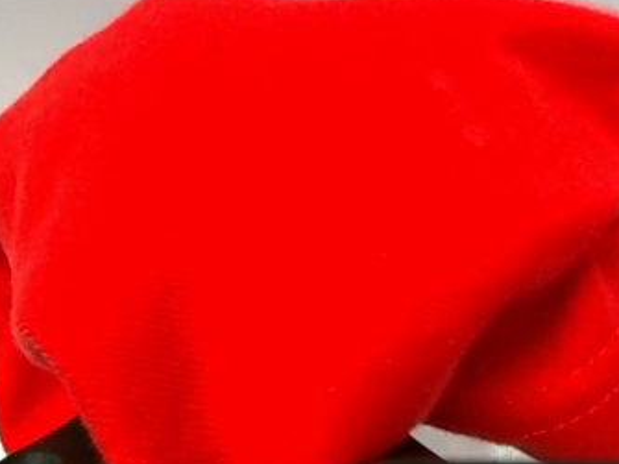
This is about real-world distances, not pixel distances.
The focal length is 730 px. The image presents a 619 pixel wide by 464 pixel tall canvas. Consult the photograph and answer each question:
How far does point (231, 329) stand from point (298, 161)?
0.02 metres

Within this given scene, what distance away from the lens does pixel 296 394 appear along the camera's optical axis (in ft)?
0.24

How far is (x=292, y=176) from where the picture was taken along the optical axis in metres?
0.09

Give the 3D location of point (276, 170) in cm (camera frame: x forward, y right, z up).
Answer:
(8.6, -0.4, 0.7)

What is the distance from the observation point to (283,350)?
0.08 metres

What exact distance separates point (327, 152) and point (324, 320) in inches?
0.86

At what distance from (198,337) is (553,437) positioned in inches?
2.65

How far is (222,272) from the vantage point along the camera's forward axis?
0.259 ft

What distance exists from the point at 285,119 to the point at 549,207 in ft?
0.12

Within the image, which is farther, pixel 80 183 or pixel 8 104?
pixel 8 104

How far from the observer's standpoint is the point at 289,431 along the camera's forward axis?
0.07 meters

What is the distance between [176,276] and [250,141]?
19mm

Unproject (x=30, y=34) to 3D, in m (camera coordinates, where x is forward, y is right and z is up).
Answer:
(0.403, -0.157, 0.111)

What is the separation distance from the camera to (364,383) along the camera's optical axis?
78mm

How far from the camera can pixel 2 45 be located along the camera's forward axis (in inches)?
15.86

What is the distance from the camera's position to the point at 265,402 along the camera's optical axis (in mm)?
74

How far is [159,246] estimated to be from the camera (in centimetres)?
7.9

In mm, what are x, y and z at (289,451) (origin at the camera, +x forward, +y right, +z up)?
(72, -2, -22)

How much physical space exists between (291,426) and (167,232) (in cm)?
2.5

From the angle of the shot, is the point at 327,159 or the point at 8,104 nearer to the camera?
the point at 327,159
